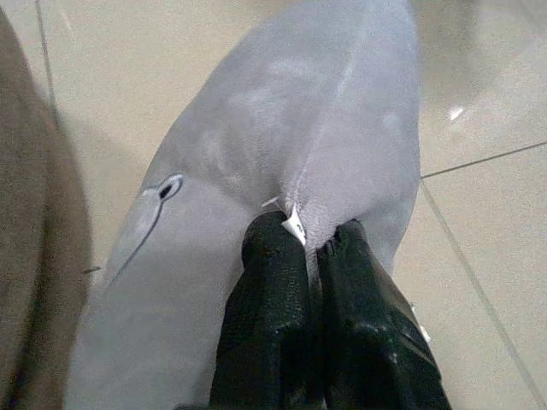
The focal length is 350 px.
The soft grey fabric pillow near <281, 144> sits 111 millimetres from the camera.
Subtracting the depth of pixel <77, 126> from that of pixel <492, 13> gives 308 millimetres.
The range from the camera to pixel <498, 372> is 519 millimetres.
Of pixel <385, 151> and pixel <308, 263>, the one sitting further away is pixel <385, 151>.
Relative to the camera, pixel <308, 104> sits at a depth of 122 millimetres.
Pixel <501, 252> sits 591 millimetres from the camera.
